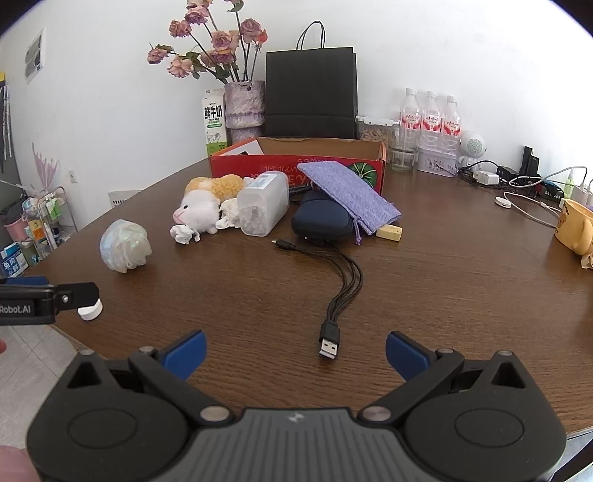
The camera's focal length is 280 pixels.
Operator: quick q: the point at (404, 181) under 1000 mm from the cam? Answer yes or no.
Robot: yes
Operator: Nearer to camera: the point at (194, 310), or the point at (112, 147)?
Robot: the point at (194, 310)
Operator: How much distance separates the camera from the point at (96, 99) (mm)?
Robot: 885 mm
Operator: Identify the one closer to the camera: the point at (81, 222) or the point at (241, 62).
Robot: the point at (241, 62)
Operator: Camera distance of the point at (395, 211) (mm)?
Robot: 377 mm
